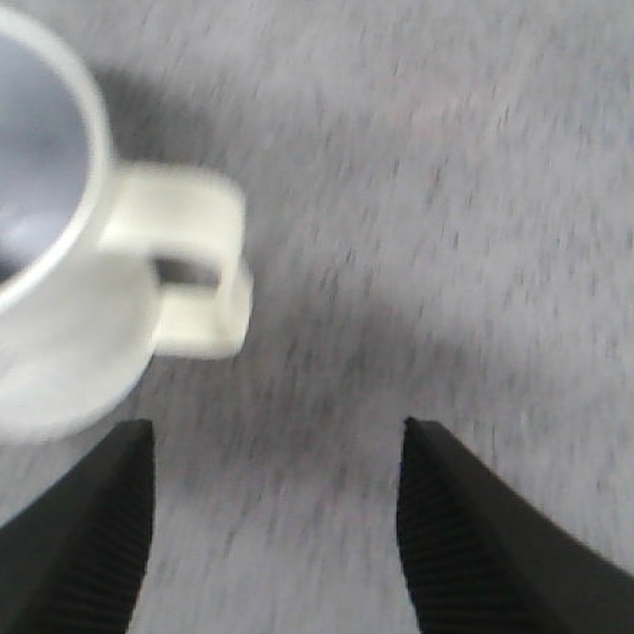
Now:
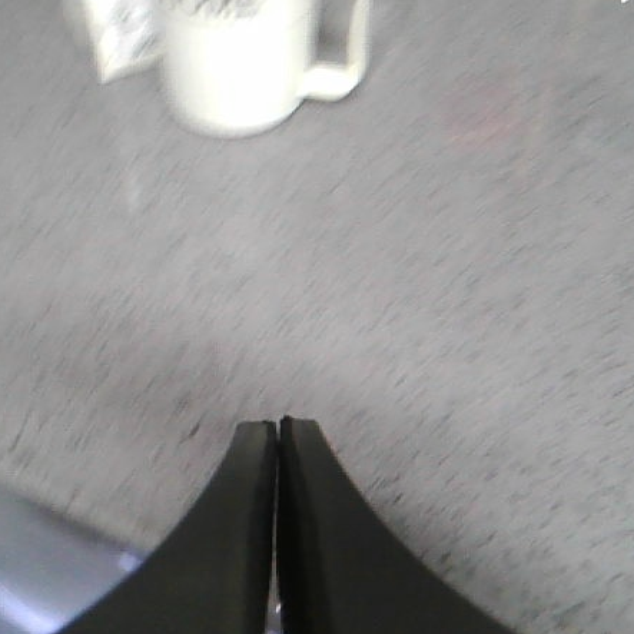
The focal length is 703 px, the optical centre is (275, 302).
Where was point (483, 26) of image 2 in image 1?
[446, 130]
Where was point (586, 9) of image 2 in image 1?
[608, 73]
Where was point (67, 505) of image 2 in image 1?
out of view
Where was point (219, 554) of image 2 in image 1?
on the gripper
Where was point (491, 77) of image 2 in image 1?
[467, 253]
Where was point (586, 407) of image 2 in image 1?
out of view
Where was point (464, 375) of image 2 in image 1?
out of view
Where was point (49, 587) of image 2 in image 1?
out of view
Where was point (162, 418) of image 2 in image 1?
out of view
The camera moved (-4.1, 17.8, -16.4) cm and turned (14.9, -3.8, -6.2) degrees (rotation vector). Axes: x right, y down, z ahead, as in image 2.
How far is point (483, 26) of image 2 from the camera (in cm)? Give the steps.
In image 1: (446, 130)
Lens distortion: small
With the camera's turn undone = (446, 130) rotated by (-14.9, 3.8, 6.2) degrees = (499, 336)
Disparity in y = 336 - 26 = 310 px
Pixels from centre = 336 - 302 = 34 px
Depth = (focal length * move down - pixels from centre * move ahead) / disparity = (703 * 17.8 - 34 * (-16.4)) / 310 = (12513.4 - (-557.6)) / 310 = 13071 / 310 = 42.2 cm
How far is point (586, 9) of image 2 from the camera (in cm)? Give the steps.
In image 1: (608, 73)
Lens distortion: small
With the camera's turn undone = (608, 73) rotated by (-14.9, 3.8, 6.2) degrees = (664, 298)
Disparity in y = 298 - 9 = 289 px
Pixels from centre = 298 - 302 = -4 px
Depth = (focal length * move down - pixels from centre * move ahead) / disparity = (703 * 17.8 - (-4) * (-16.4)) / 289 = (12513.4 - 65.6) / 289 = 12447.8 / 289 = 43.1 cm
